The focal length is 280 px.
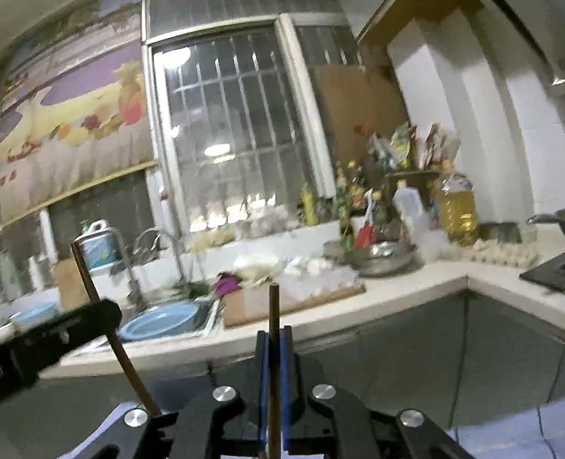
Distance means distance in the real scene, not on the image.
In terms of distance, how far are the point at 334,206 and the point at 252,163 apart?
46.5 cm

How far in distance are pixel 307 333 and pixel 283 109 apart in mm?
1167

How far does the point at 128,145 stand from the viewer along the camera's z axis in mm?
1130

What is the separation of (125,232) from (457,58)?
1715mm

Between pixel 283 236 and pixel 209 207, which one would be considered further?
pixel 209 207

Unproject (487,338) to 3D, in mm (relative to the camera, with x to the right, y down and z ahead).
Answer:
(588, 284, 601)

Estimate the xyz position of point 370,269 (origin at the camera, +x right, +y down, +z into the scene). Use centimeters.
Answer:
(27.1, 11.9, 83.4)

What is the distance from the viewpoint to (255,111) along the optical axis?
137.6cm

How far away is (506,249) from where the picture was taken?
2.304ft

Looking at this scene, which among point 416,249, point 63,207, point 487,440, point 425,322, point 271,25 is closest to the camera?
point 487,440

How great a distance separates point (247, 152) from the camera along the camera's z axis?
1.375 metres

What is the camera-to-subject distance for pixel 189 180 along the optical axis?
1304 mm

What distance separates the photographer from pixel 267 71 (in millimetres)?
1375

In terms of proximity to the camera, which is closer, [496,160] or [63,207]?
[496,160]

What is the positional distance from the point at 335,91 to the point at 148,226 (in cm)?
109.3

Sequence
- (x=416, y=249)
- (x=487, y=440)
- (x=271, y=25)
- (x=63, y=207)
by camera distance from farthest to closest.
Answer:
(x=271, y=25), (x=63, y=207), (x=416, y=249), (x=487, y=440)

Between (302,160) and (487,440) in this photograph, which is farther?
(302,160)

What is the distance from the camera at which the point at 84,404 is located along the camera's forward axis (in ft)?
1.851

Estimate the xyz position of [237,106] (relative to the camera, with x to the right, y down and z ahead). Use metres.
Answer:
(-0.227, -0.648, 1.360)

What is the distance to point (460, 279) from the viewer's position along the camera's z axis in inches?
26.83

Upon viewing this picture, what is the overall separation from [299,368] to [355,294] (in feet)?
2.218

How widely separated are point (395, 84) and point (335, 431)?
1.629m

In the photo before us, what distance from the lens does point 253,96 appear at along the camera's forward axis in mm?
1371
